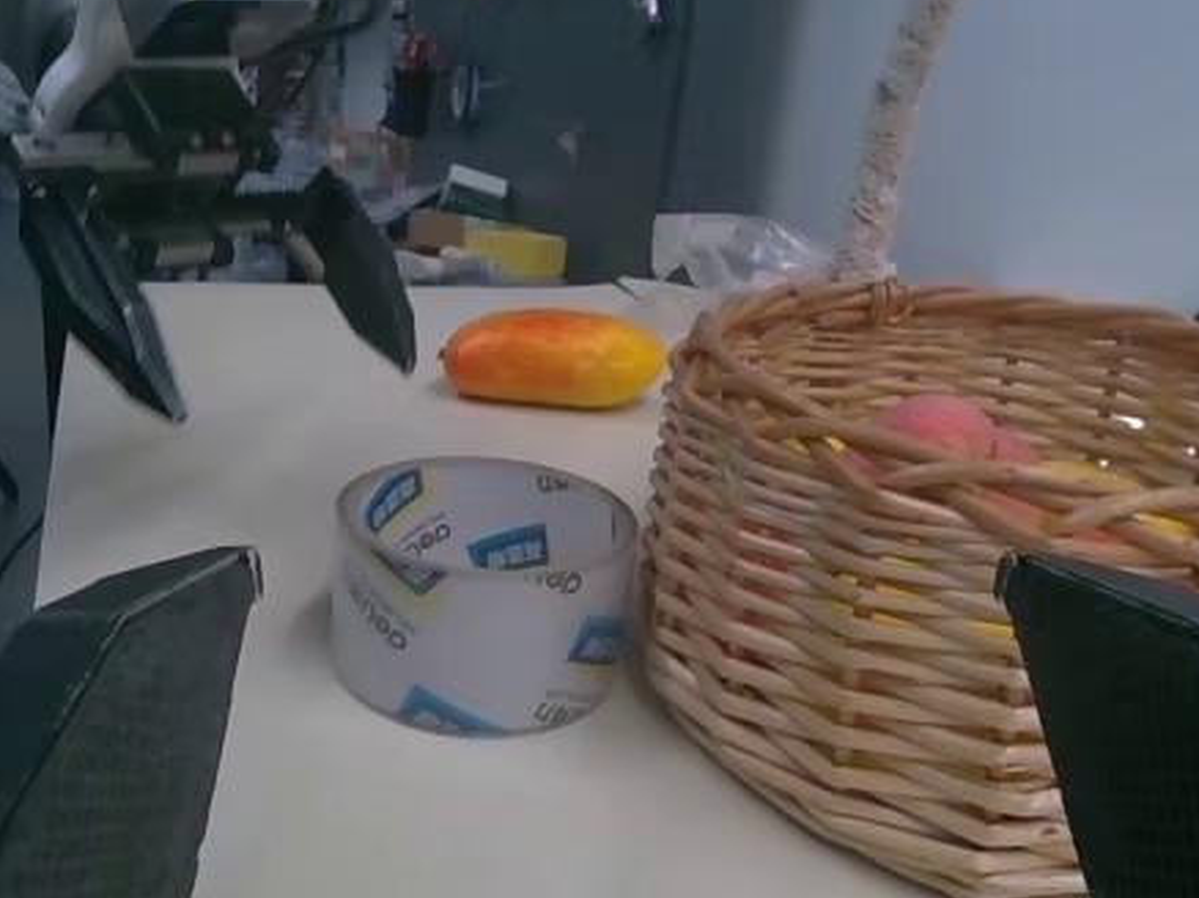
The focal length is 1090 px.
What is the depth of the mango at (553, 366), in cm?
56.2
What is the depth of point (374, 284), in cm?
35.0
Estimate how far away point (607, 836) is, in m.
0.266
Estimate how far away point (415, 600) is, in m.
0.274
